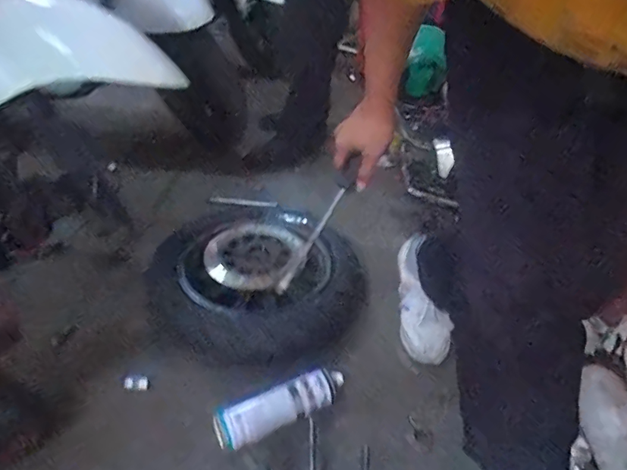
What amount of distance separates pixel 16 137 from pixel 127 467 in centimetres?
64.5

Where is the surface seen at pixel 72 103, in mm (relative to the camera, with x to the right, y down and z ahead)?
(-541, -296, 1014)

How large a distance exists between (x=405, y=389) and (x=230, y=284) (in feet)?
1.32

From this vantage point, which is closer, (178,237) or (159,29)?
(178,237)

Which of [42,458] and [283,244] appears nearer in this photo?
[42,458]

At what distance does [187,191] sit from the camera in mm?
1532

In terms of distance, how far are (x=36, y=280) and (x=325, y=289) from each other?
2.469 ft

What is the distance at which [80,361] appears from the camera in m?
0.78

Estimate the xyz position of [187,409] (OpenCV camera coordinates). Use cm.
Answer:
(-22.3, 30.9, 80.0)

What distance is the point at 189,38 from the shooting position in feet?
4.91

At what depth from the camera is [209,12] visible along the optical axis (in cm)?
159.4

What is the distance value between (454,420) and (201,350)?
47.7 centimetres

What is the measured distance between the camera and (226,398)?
32.49 inches

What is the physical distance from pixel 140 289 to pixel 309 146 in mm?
853

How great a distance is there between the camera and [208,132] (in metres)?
1.78

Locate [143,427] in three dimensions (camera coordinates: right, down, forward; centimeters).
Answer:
(-28.7, 32.5, 76.3)

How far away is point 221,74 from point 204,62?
0.12 metres

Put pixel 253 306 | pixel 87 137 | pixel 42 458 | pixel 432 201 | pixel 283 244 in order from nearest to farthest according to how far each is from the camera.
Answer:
pixel 42 458
pixel 253 306
pixel 283 244
pixel 87 137
pixel 432 201

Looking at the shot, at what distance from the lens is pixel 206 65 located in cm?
163.5

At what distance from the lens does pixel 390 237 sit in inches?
48.44

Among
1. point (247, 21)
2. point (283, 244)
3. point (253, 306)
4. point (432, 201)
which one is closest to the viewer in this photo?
point (253, 306)

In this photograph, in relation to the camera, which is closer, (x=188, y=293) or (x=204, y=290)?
(x=188, y=293)

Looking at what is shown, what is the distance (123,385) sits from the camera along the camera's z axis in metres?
0.78
